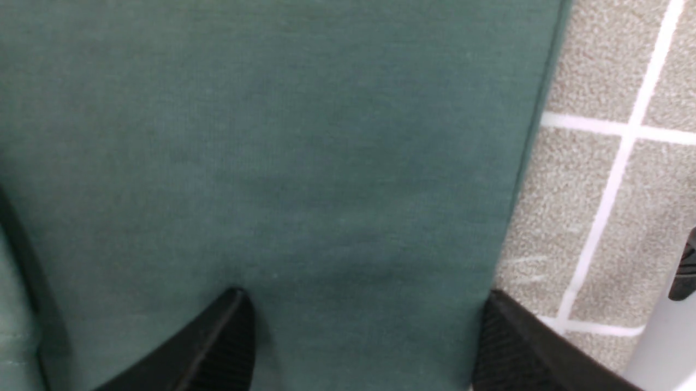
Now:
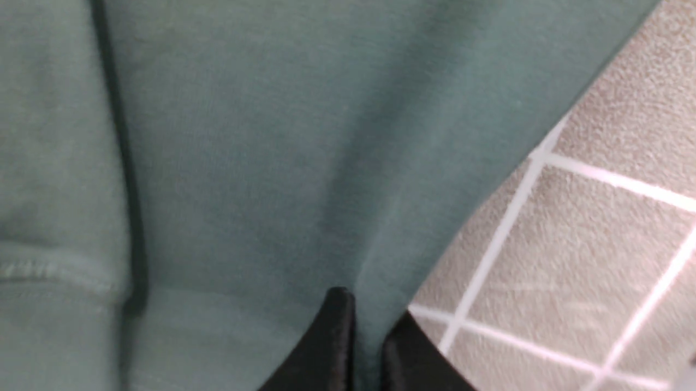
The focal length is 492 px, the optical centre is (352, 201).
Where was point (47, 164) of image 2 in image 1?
out of view
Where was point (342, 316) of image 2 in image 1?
on the gripper
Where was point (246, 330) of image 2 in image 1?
hidden
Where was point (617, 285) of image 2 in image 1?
[550, 230]
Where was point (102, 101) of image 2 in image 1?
out of view
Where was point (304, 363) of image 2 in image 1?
on the gripper
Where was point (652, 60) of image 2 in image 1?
moved
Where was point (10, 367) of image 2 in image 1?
out of view
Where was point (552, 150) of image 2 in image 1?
moved
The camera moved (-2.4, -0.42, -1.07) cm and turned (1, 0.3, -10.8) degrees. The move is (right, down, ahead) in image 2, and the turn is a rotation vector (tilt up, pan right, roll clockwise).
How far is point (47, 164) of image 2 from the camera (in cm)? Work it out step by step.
Same point in image 1: out of view, so can't triangulate
Estimated depth ≈ 12.1 cm
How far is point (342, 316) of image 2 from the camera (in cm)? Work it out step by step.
Same point in image 1: it moves with the camera, so can't triangulate
Estimated depth ≈ 9.8 cm
